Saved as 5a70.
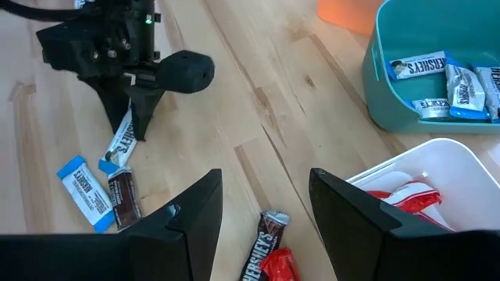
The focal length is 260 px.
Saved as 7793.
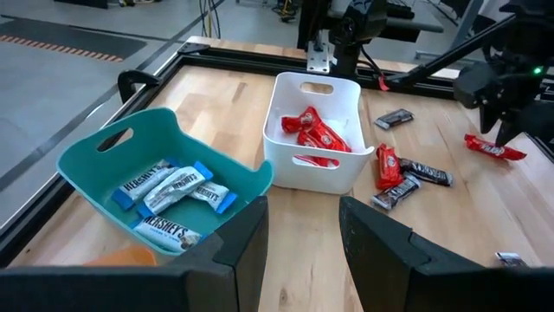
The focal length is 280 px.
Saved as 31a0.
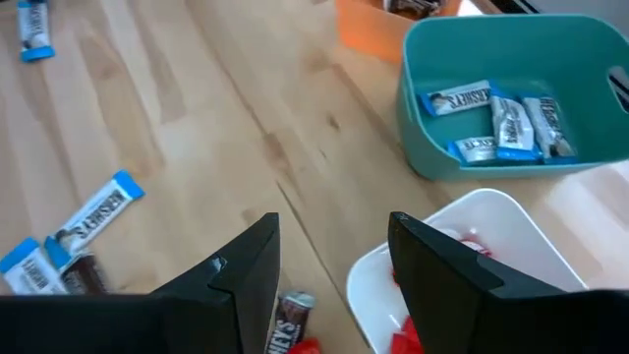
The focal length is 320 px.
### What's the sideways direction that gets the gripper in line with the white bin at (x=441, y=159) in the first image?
right

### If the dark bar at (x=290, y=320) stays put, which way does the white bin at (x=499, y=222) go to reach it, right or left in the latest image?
left

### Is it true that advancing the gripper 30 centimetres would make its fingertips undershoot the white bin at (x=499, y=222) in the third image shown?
no

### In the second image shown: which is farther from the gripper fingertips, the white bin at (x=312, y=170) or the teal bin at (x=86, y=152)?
teal bin

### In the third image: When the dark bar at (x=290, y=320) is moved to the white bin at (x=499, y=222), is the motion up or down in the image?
up

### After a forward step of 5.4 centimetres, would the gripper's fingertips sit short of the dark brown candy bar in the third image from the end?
yes

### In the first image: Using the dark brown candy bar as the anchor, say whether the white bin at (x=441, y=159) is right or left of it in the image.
right

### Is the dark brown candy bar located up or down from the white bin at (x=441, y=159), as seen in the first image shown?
down

